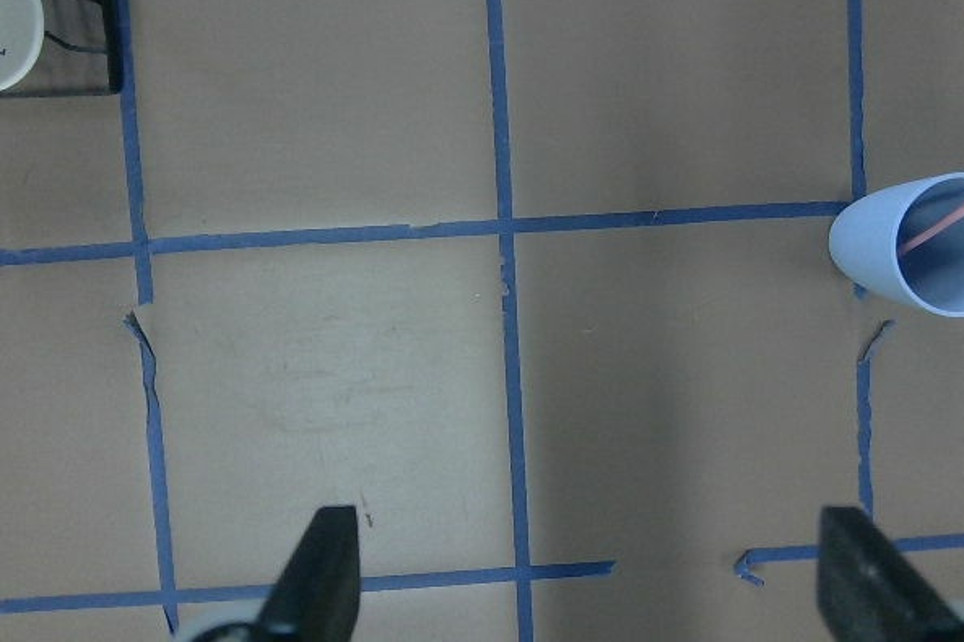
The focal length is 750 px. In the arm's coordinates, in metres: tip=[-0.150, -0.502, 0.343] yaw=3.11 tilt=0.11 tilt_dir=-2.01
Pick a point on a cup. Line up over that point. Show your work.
Cup: pixel (963, 272)
Going straight down, the gripper lands at: (524, 335)
Error right in the image: about 0.262 m
Error up in the image: about 0.040 m
Image right, in the arm's axes = (cos(yaw), sin(yaw)) = (cos(3.11), sin(3.11)) = (-1.000, 0.032)
Image up, in the arm's axes = (-sin(yaw), cos(yaw)) = (-0.032, -1.000)
Move = error right * image right + error up * image up = 0.262 * (-1.000, 0.032) + 0.040 * (-0.032, -1.000) = (-0.263, -0.032) m
Goal = tip + move = (-0.150, -0.502) + (-0.263, -0.032) = (-0.413, -0.534) m
Distance to move = sqrt((-0.263)^2 + (-0.032)^2) = 0.265 m
Lined up before the move (within 0.02 m)? 0.265 >= 0.02, so no
